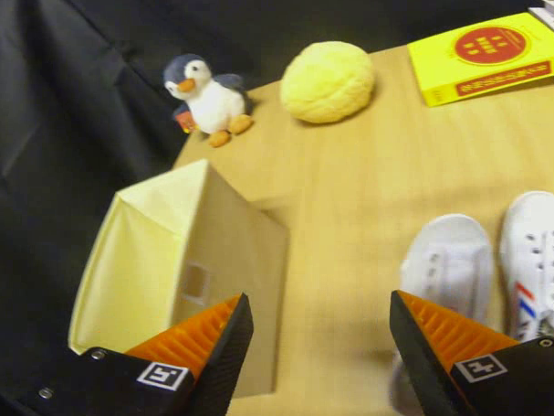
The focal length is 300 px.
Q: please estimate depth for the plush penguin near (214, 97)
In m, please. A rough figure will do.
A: It's about 0.55 meters away.
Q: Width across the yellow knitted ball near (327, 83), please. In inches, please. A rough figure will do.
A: 6 inches, roughly.
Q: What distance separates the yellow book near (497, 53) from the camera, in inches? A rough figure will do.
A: Roughly 14 inches.
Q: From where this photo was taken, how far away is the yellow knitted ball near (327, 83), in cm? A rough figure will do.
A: The camera is 43 centimeters from the yellow knitted ball near (327, 83).
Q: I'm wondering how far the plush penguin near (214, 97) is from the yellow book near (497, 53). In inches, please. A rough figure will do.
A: That's roughly 20 inches.
